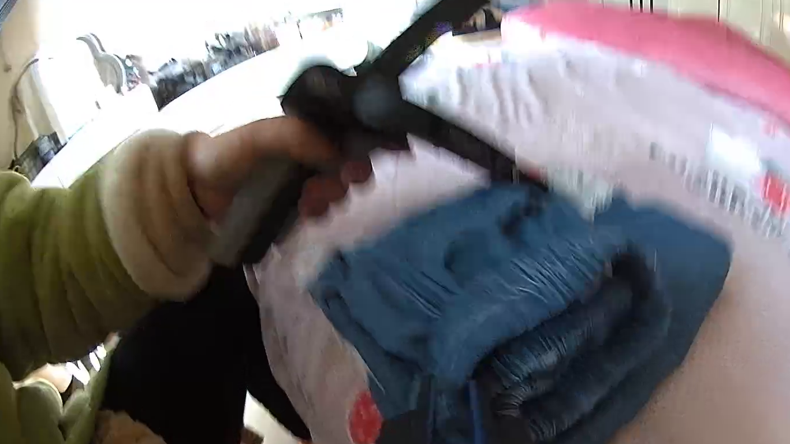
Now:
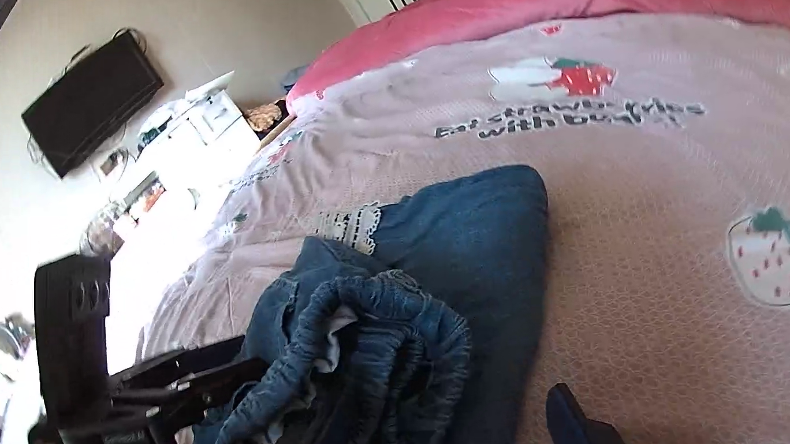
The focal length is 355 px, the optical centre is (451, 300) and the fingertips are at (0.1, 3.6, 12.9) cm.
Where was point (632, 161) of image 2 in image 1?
[783, 283]
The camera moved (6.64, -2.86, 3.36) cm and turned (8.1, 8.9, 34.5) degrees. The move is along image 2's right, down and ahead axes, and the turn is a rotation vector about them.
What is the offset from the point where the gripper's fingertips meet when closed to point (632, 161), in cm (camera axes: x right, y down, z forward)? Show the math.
Match in image 1: (783, 283)
Lens distortion: too large to triangulate
Estimated depth ≈ 19.5 cm
Right of the camera ≈ 11.7 cm
Down from the camera ≈ -9.0 cm
From the fingertips = (right, down, depth) − fingertips = (11.7, -9.0, 19.5) − (0.1, 3.6, 12.9) = (11.6, -12.6, 6.6) cm
Would closing now pinch that exact spot? no
